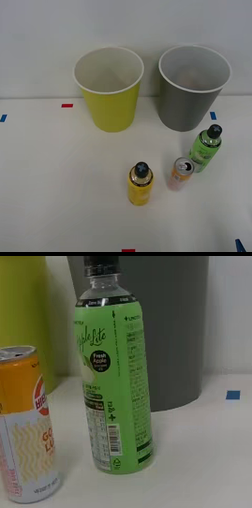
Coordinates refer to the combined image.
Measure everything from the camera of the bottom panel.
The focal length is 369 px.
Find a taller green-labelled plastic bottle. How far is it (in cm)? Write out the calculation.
Location: (115, 368)
Endpoints: (81, 364), (146, 358)
Span in pixels = √((146 - 81)² + (364 - 358)²) = 65 px
Physical span ≈ 5.9 cm
Depth = focal length × physical span / span in pixels = 369 × 5.9 / 65 = 33.5 cm
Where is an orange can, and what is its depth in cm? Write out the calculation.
Location: (19, 422)
Endpoints: (4, 348), (36, 501)
Span in pixels = √((36 - 4)² + (501 - 348)²) = 156 px
Physical span ≈ 13.8 cm
Depth = focal length × physical span / span in pixels = 369 × 13.8 / 156 = 32.6 cm
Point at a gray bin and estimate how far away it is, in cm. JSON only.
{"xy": [161, 312], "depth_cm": 45.3}
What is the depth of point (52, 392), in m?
0.629
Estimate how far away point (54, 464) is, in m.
0.339
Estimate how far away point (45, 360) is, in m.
0.599
